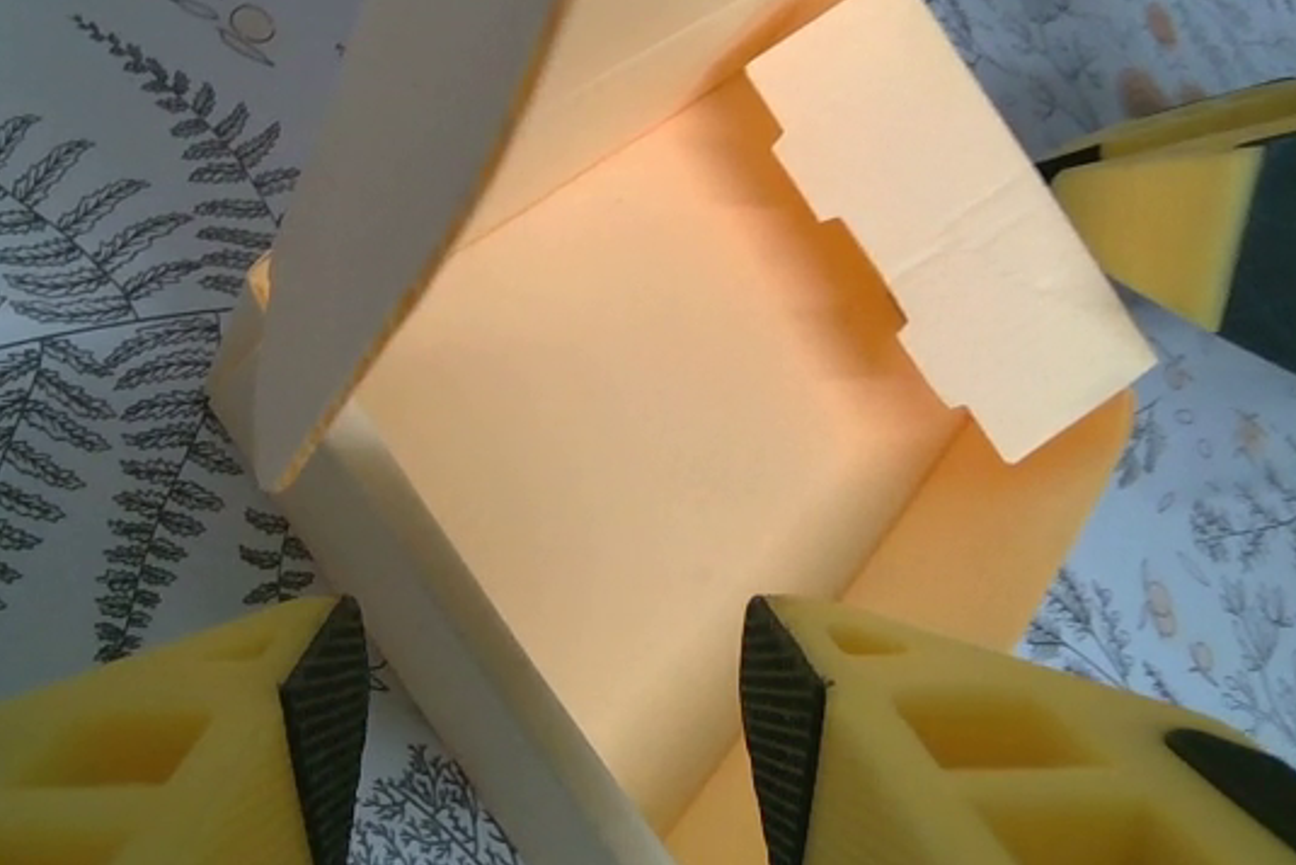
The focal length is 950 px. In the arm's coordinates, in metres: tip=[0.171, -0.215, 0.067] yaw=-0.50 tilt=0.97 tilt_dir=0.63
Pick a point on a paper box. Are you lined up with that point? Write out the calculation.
Paper box: at (633, 335)
Going straight down, the gripper lands at: (469, 646)
Offset right in the picture ≈ 0.052 m
Offset up in the picture ≈ 0.058 m
Picture right, in the arm's axes = (cos(yaw), sin(yaw)) = (cos(-0.50), sin(-0.50)) = (0.878, -0.479)
Picture up, in the arm's axes = (-sin(yaw), cos(yaw)) = (0.479, 0.878)
Move = offset right * picture right + offset up * picture up = 0.052 * (0.878, -0.479) + 0.058 * (0.479, 0.878) = (0.073, 0.026) m
Goal = tip + move = (0.171, -0.215) + (0.073, 0.026) = (0.244, -0.189) m
Distance to move = sqrt(0.073^2 + 0.026^2) = 0.077 m
Lined up (within 0.02 m)? 0.077 >= 0.02, so no
